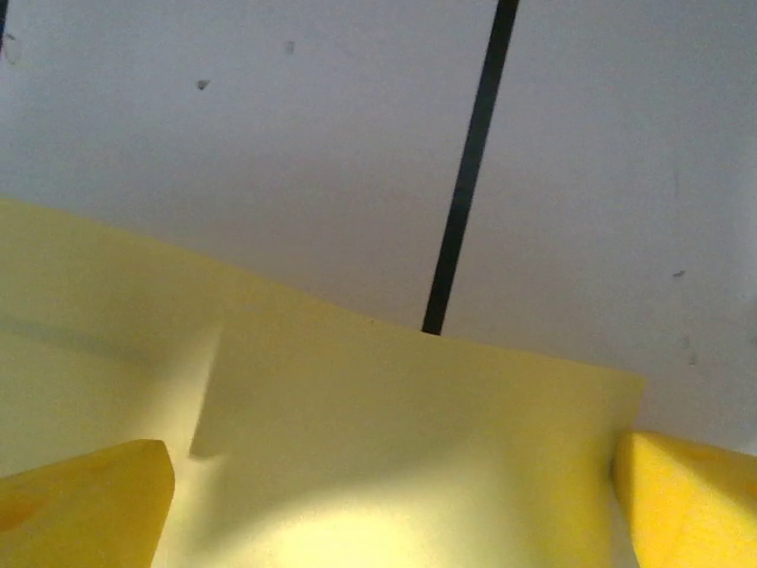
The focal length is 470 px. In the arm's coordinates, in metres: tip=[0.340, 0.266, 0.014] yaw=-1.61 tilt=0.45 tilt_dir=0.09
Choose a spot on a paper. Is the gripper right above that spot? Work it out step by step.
Paper: at (392, 450)
Spot straight below the gripper: (389, 457)
Error right in the image ≈ 0.001 m
Error up in the image ≈ 0.001 m
Image right, in the arm's axes = (cos(yaw), sin(yaw)) = (cos(-1.61), sin(-1.61)) = (-0.039, -0.999)
Image up, in the arm's axes = (-sin(yaw), cos(yaw)) = (0.999, -0.039)
Move = error right × image right + error up × image up = 0.001 × (-0.039, -0.999) + 0.001 × (0.999, -0.039) = (0.001, -0.001) m
Target = tip + move = (0.340, 0.266) + (0.001, -0.001) = (0.341, 0.265) m
Distance to move = √(0.001² + (-0.001)²) = 0.001 m
Lined up (within 0.02 m)? 0.001 < 0.02, so yes
